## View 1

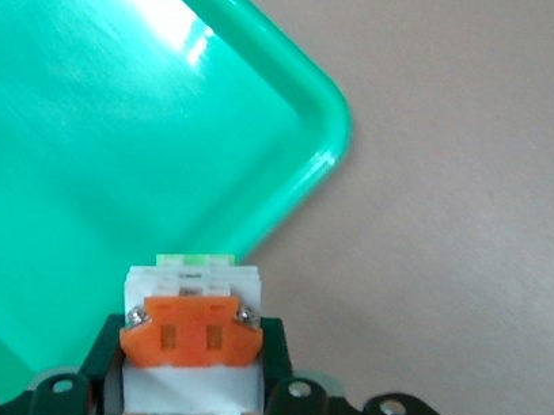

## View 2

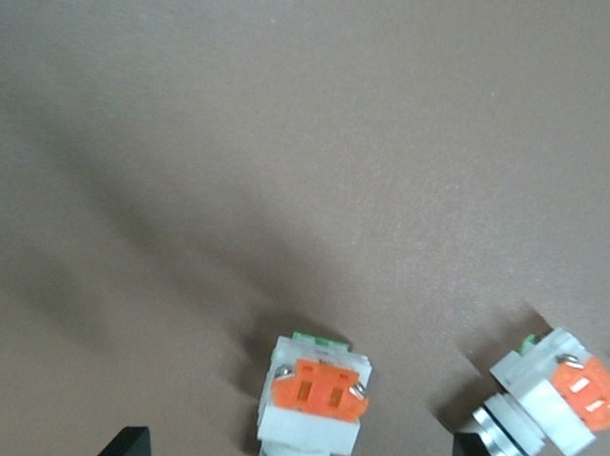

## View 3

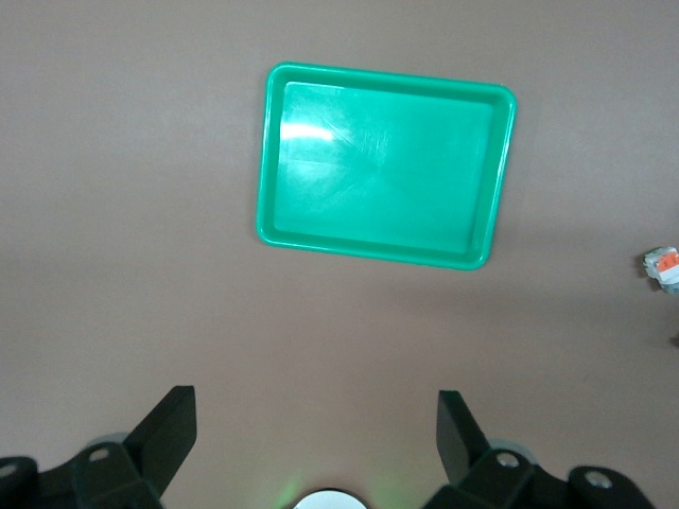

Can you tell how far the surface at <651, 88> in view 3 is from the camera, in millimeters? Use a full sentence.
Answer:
In camera coordinates, the surface at <651, 88> in view 3 has a depth of 551 mm.
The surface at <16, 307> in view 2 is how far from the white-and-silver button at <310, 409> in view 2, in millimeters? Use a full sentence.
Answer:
The actual distance between the white-and-silver button at <310, 409> in view 2 and the surface at <16, 307> in view 2 is close to 120 mm.
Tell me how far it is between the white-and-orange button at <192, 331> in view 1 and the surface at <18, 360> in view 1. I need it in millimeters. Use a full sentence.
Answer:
The estimated distance from the surface at <18, 360> in view 1 to the white-and-orange button at <192, 331> in view 1 is 217 mm.
